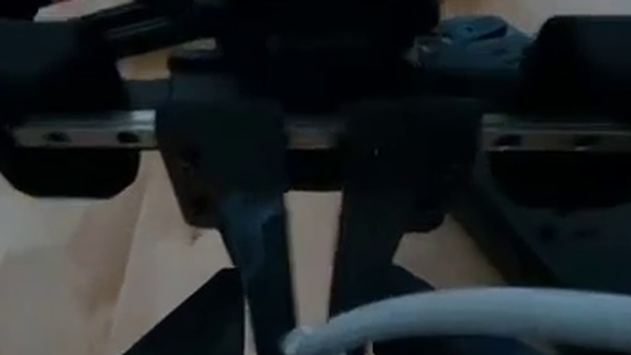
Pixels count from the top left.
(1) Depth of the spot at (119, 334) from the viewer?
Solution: 285 millimeters
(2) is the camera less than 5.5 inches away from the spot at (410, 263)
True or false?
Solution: False
